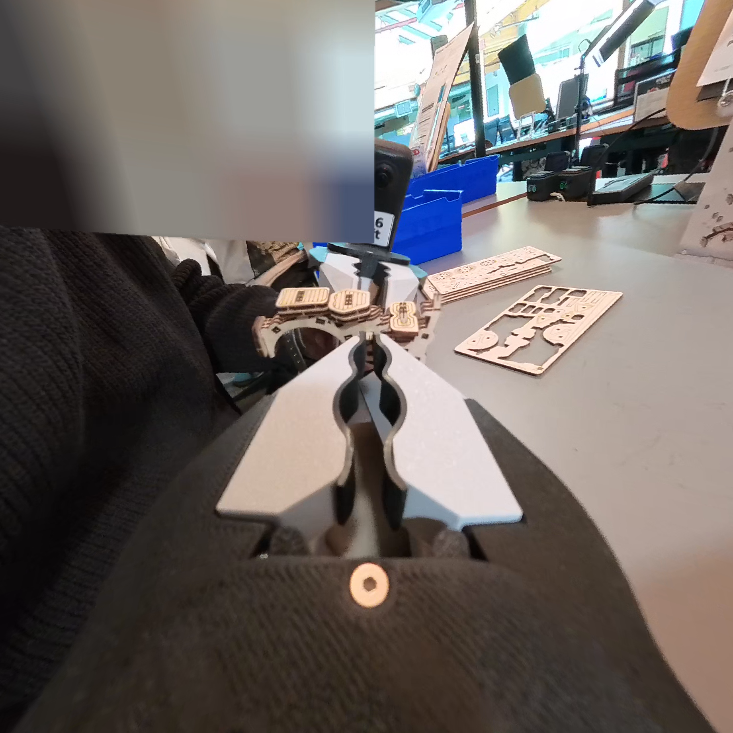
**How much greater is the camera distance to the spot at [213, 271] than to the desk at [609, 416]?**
Approx. 1.214 metres

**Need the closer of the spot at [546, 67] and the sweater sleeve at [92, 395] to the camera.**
The sweater sleeve at [92, 395]

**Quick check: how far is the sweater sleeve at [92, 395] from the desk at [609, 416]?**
Approx. 0.341 metres

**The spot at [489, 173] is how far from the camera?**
Approx. 0.983 metres

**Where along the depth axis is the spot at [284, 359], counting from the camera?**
Approx. 0.374 metres

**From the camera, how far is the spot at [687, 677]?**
Approx. 0.115 metres

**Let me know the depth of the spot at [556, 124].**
Approx. 2.177 metres

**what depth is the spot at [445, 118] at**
Approx. 1.114 metres

